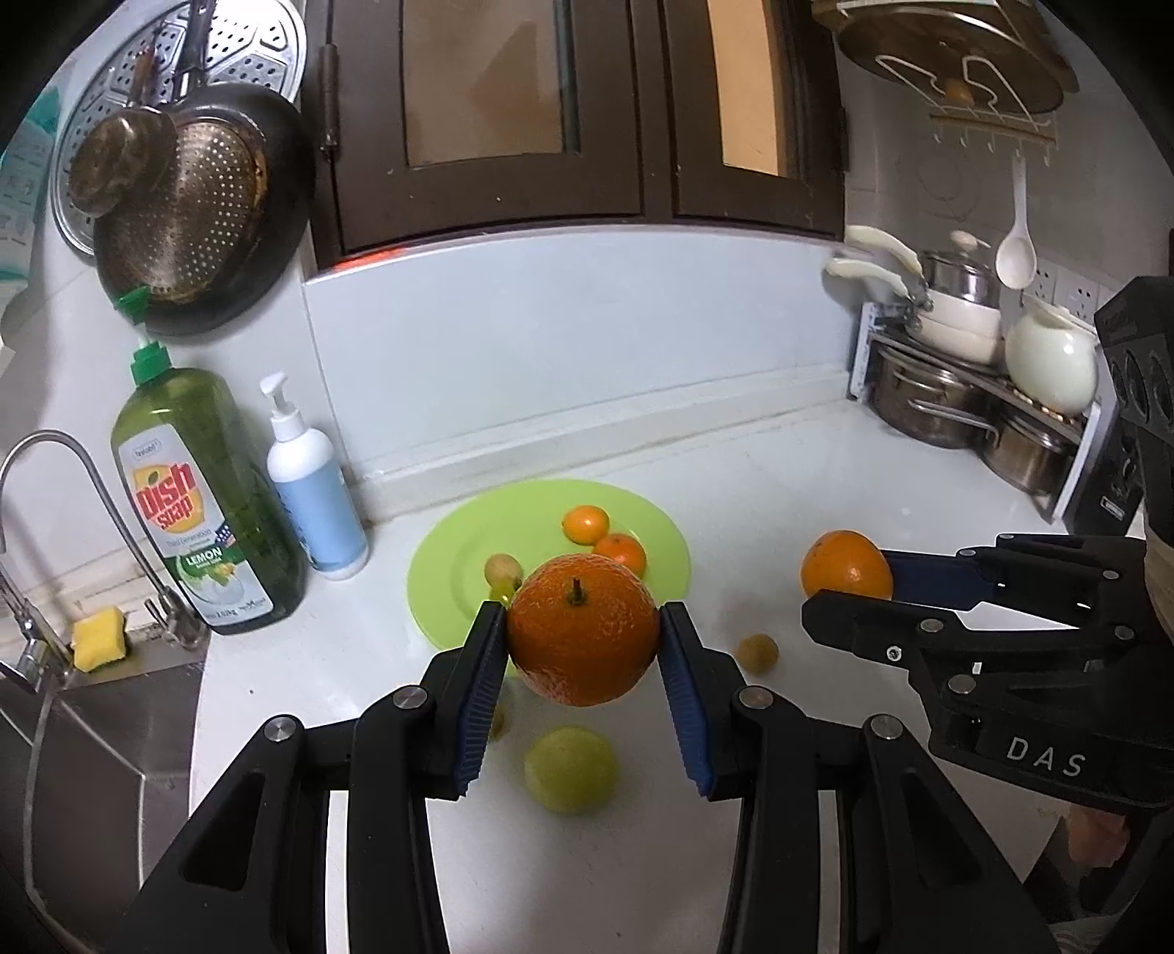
(1) If the green dish soap bottle at pixel (x=210, y=511) is ranked as less distant from the camera than the brown round fruit at pixel (x=580, y=624), is that ranking correct or wrong?
Solution: wrong
(2) Sweeping the gripper from the image's right edge toward its left edge, which object does it meet first, the brown round fruit at pixel (x=580, y=624) or the green dish soap bottle at pixel (x=210, y=511)?
Solution: the brown round fruit
(3) To push the brown round fruit at pixel (x=580, y=624) closer to the green dish soap bottle at pixel (x=210, y=511), which way in the camera image should the gripper shove it, left or right?
Solution: left
